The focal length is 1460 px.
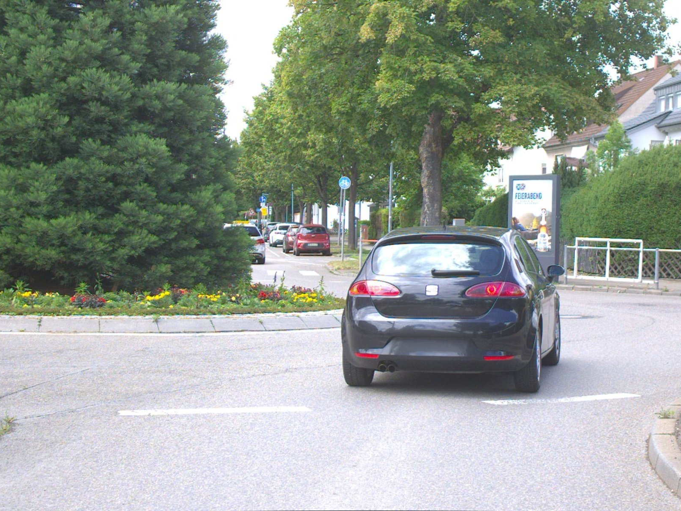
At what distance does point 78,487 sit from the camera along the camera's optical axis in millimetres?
8328

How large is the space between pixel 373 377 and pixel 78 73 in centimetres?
1126

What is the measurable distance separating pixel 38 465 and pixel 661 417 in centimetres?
499

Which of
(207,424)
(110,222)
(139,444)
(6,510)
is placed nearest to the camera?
(6,510)

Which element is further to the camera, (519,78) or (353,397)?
(519,78)

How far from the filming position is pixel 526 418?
1124 cm

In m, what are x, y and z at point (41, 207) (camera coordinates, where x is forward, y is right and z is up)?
(21.82, -4.46, 0.71)

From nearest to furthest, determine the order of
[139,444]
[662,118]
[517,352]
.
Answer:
[139,444]
[517,352]
[662,118]

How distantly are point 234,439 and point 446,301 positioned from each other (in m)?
2.46

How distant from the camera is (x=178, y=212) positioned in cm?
2241

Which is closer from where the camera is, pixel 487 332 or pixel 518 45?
pixel 487 332

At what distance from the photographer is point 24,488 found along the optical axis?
8.24 meters

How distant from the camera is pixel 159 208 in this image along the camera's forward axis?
2250cm

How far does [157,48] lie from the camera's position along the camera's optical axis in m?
22.7

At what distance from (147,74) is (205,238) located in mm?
2677

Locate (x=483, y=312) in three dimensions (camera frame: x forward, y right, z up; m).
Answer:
(11.87, 1.17, -0.46)

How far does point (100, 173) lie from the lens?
21995mm

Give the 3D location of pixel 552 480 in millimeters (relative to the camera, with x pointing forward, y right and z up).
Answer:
(8653, 1257, -1329)

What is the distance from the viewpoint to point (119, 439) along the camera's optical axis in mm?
10077

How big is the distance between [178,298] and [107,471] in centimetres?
1228

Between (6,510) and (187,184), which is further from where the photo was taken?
(187,184)

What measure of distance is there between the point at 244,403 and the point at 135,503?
13.1 feet

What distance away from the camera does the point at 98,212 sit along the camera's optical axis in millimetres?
22227
